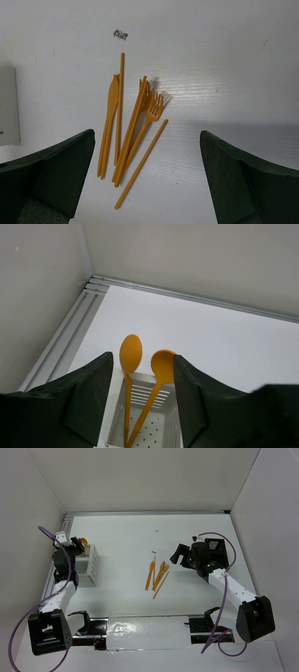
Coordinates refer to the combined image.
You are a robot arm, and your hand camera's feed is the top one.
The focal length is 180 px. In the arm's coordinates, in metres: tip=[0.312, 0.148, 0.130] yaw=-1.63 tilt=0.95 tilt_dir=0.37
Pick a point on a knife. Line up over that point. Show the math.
Knife: at (111, 100)
Going straight down, the gripper lands at: (191, 122)
Error right in the picture ≈ -0.137 m
Error up in the picture ≈ 0.030 m
Picture right, in the arm's axes = (cos(yaw), sin(yaw)) = (cos(-1.63), sin(-1.63)) = (-0.059, -0.998)
Picture up, in the arm's axes = (-sin(yaw), cos(yaw)) = (0.998, -0.059)
Move = error right × picture right + error up × picture up = -0.137 × (-0.059, -0.998) + 0.030 × (0.998, -0.059) = (0.038, 0.135) m
New position = tip + move = (0.312, 0.148) + (0.038, 0.135) = (0.350, 0.283) m
Length of the move = √(0.038² + 0.135²) = 0.140 m
Lined up already (within 0.02 m)? 0.140 ≥ 0.02, so no
